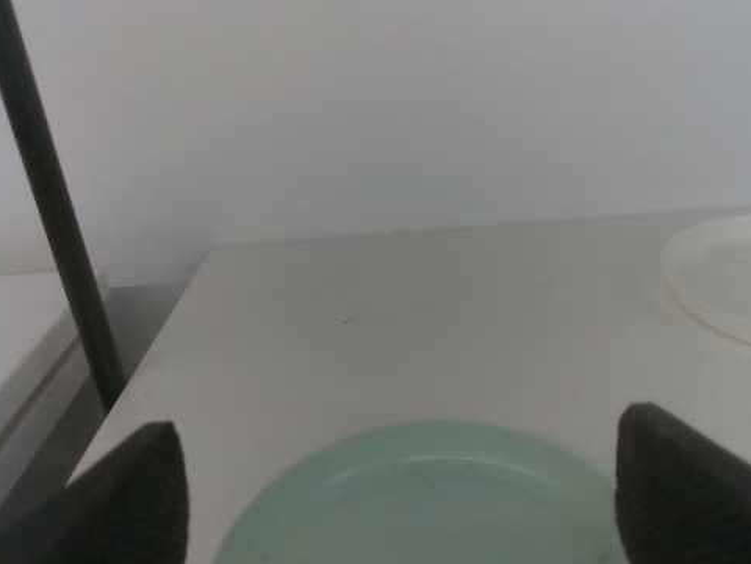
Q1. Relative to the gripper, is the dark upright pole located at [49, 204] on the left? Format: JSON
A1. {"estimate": true}

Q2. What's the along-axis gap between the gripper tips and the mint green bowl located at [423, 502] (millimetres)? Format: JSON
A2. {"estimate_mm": 177}

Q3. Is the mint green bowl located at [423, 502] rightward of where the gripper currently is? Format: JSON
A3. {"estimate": true}

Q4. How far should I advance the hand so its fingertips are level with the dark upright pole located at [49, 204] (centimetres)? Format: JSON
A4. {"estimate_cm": 29.6}

